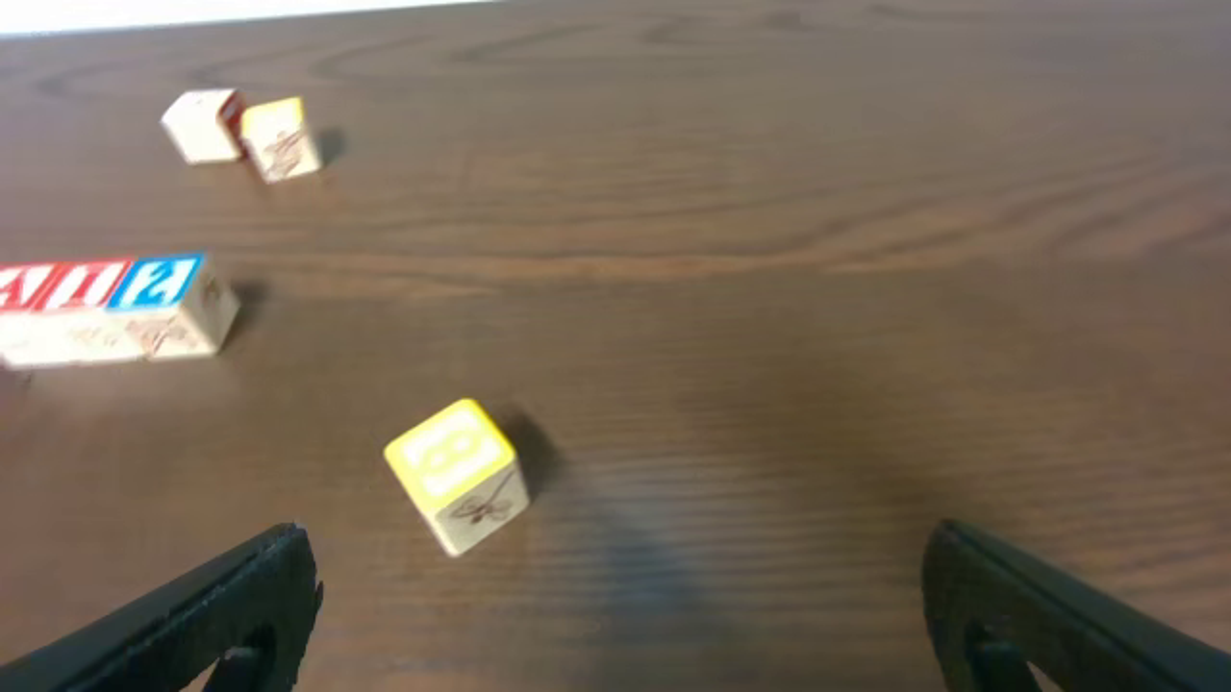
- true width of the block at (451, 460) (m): 0.03
